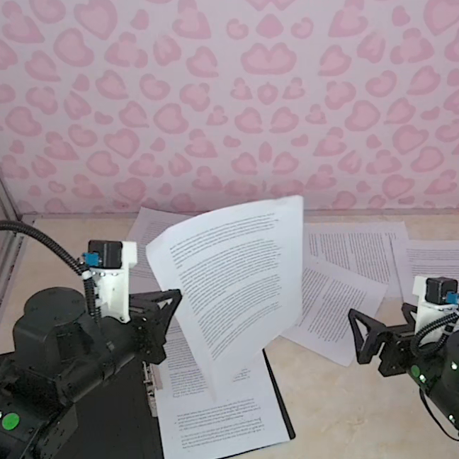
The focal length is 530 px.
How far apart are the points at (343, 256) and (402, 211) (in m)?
0.223
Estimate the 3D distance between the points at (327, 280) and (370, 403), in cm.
27.6
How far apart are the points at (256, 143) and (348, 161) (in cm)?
20.8
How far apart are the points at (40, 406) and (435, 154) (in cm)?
97.4
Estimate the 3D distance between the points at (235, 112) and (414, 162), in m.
0.416
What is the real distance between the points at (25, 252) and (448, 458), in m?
0.944
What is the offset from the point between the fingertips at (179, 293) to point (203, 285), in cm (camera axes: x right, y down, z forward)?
2.9, -0.9, 2.9
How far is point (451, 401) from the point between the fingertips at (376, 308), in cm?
18.8
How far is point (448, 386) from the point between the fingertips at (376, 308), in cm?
18.9
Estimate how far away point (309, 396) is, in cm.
95.0
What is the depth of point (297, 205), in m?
0.660
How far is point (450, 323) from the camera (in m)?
0.651
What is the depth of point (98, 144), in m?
1.121
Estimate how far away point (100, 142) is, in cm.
112.0
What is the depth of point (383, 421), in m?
0.921
